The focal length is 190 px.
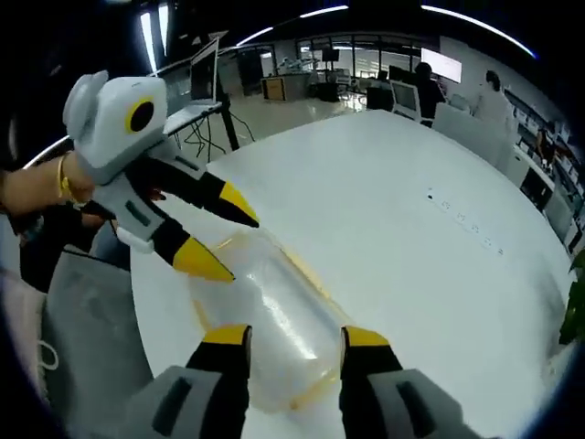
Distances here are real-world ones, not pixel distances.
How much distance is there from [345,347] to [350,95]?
5071 millimetres

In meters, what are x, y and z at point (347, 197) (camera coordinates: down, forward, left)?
(-0.072, 0.347, -0.100)

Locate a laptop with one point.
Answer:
(206, 78)

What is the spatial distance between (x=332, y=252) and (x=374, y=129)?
0.56 meters

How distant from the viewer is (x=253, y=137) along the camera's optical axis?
7.817ft

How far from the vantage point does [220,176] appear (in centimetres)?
44.3

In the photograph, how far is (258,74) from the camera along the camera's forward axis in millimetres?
3913

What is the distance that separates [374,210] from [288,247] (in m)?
0.17

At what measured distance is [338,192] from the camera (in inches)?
14.04

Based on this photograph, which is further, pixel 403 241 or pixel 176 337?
pixel 403 241

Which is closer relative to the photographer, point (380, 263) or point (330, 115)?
point (380, 263)

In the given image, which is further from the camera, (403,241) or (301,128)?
(301,128)

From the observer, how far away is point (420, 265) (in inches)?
9.47

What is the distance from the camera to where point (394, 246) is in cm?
26.8

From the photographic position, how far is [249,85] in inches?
161.04

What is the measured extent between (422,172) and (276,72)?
550.0 cm

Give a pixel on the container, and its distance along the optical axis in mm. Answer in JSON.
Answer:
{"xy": [274, 306], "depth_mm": 230}

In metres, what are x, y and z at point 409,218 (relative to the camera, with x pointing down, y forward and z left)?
(-0.031, 0.300, -0.207)

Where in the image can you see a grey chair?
[87,366]

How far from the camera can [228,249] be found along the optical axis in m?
0.30
